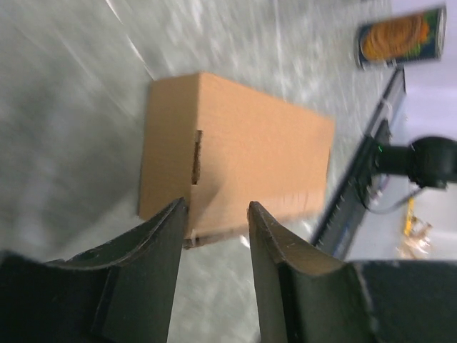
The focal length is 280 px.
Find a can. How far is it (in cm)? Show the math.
Location: (394, 42)
Edges: (398, 17), (405, 63)
Size in the image = sqrt((405 - 398)^2 + (63 - 17)^2) = 47 px
Actual size ≈ 6.5 cm
Distance = focal length * actual size / size in the image = 280 * 6.5 / 47 = 38.7 cm
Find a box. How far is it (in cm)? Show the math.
Location: (227, 146)
Edges: (224, 236), (245, 86)
Size in the image = sqrt((245 - 224)^2 + (236 - 86)^2) = 151 px
Actual size ≈ 9.6 cm
Distance = focal length * actual size / size in the image = 280 * 9.6 / 151 = 17.8 cm
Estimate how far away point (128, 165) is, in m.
0.18
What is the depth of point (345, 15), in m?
0.41
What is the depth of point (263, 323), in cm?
8.8
